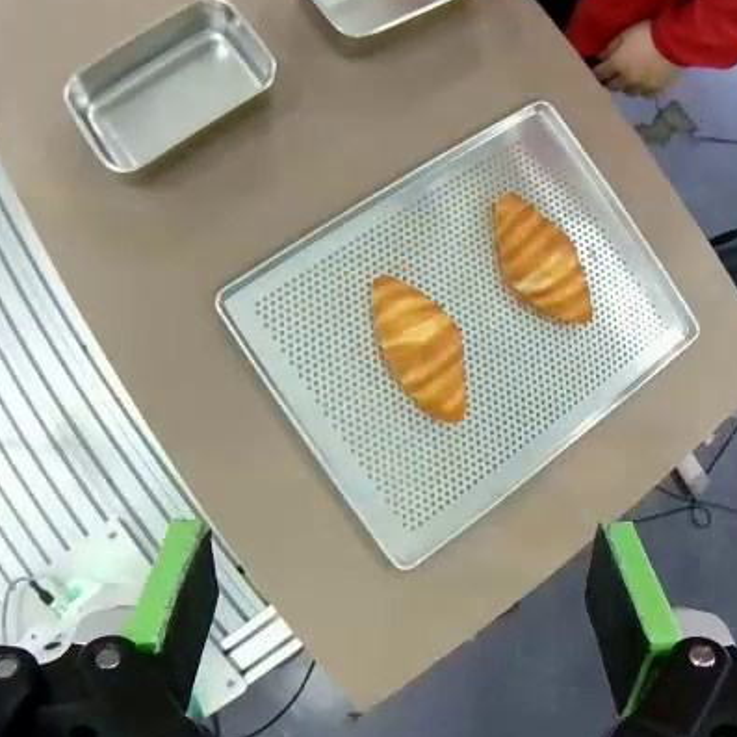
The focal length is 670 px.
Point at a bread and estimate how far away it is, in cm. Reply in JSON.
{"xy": [416, 335], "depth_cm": 58.3}
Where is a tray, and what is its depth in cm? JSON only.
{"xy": [416, 478], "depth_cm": 61.6}
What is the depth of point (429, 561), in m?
0.609
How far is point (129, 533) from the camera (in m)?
0.685
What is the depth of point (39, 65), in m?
0.591
